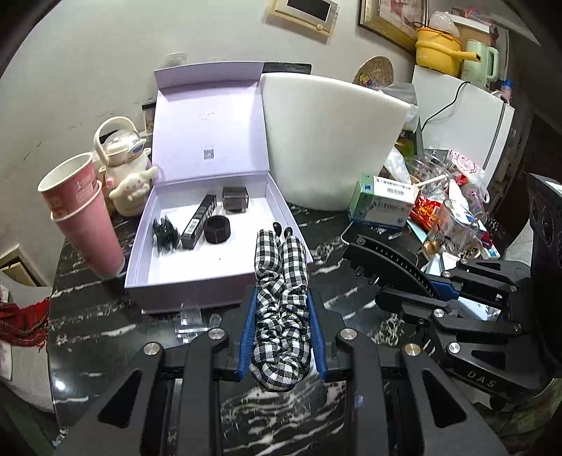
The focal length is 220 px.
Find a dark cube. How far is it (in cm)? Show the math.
Location: (235, 199)
Edge pixels: (222, 200), (248, 199)
Size in the image = √((248 − 222)² + (200 − 199)²) = 26 px
Actual size ≈ 4.6 cm
Distance from the camera = focal length × actual size ÷ size in the image = 220 × 4.6 ÷ 26 = 38.9 cm
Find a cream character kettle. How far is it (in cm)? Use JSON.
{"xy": [123, 168], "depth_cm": 28.2}
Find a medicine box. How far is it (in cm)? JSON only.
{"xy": [383, 203], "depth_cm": 35.8}
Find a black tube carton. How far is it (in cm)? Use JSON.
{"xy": [198, 222], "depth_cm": 31.8}
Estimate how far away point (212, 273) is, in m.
0.284
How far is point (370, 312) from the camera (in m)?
0.262
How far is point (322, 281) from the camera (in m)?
0.295
